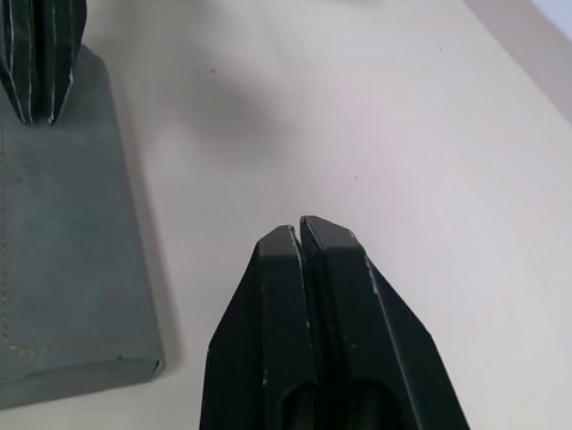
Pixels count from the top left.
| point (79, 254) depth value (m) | 0.157 |
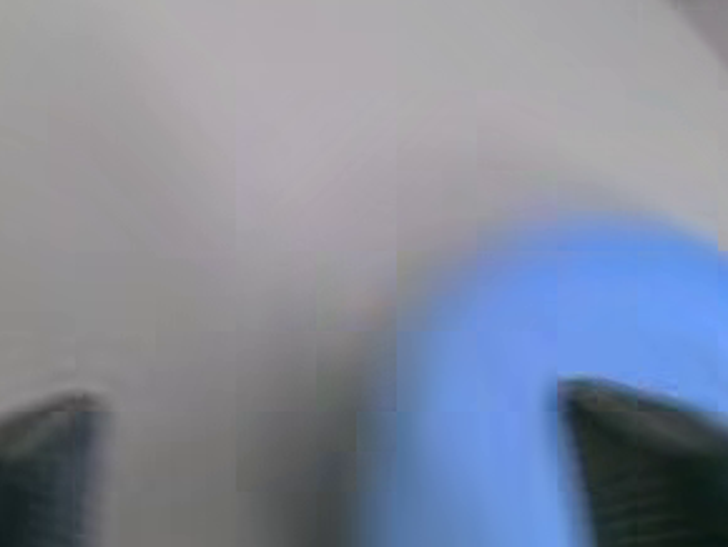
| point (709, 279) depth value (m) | 0.287 |
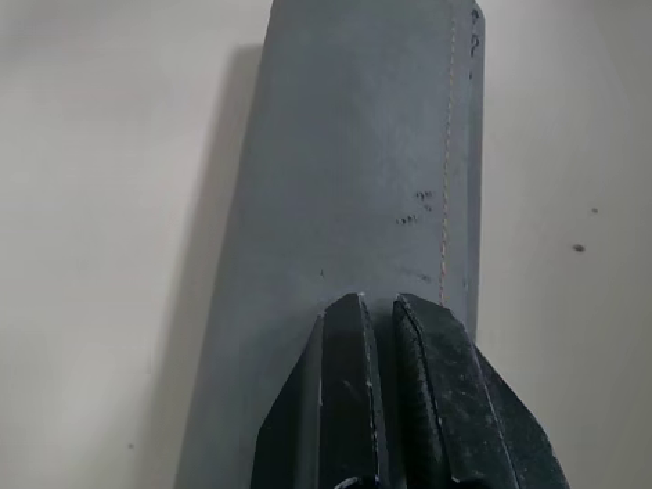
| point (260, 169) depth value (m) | 0.113 |
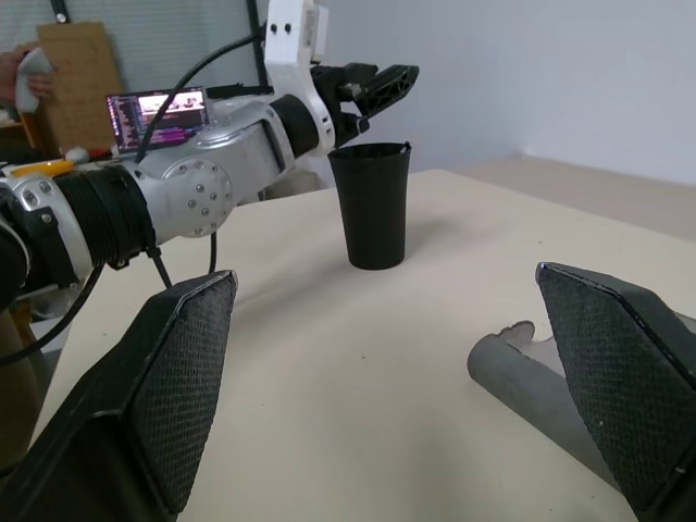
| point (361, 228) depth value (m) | 0.427 |
